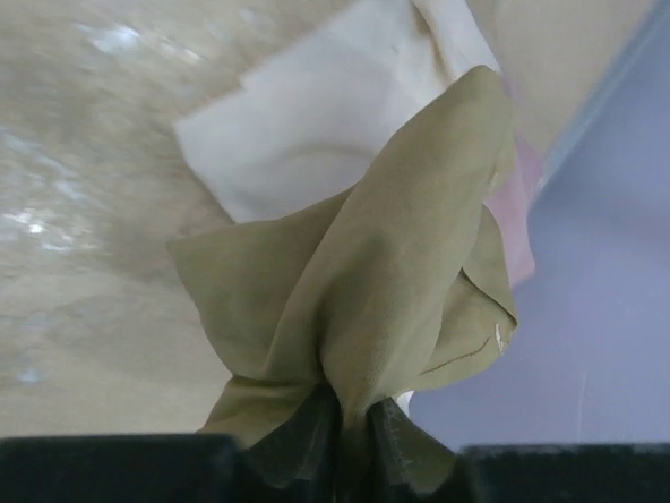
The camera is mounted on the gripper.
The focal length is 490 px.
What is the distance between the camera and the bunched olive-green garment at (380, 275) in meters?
Maybe 0.117 metres.
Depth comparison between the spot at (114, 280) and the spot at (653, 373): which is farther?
The spot at (653, 373) is deeper.
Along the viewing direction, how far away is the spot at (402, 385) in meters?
Maybe 0.124 metres.
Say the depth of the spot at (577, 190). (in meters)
Looks like 0.367 metres.
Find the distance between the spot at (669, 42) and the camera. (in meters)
Roughly 0.361 metres from the viewpoint.
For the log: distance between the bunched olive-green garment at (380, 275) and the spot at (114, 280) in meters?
Around 0.154 metres, point to point.
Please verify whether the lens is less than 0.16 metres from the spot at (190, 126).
no
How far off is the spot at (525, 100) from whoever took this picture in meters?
Depth: 0.304 metres.
